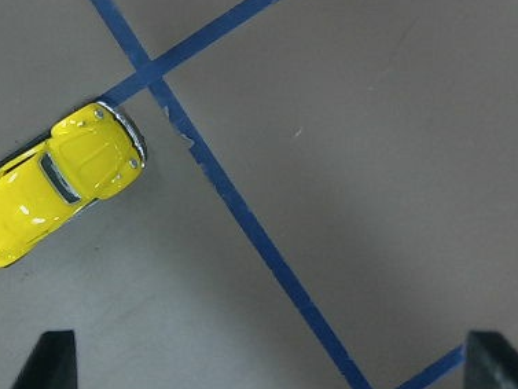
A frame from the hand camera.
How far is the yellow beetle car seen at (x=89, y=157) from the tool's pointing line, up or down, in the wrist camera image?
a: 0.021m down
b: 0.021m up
b: 0.021m up
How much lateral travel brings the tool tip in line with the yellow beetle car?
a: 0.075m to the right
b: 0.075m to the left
b: 0.075m to the left
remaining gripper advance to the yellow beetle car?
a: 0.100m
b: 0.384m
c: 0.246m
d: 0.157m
d: 0.157m
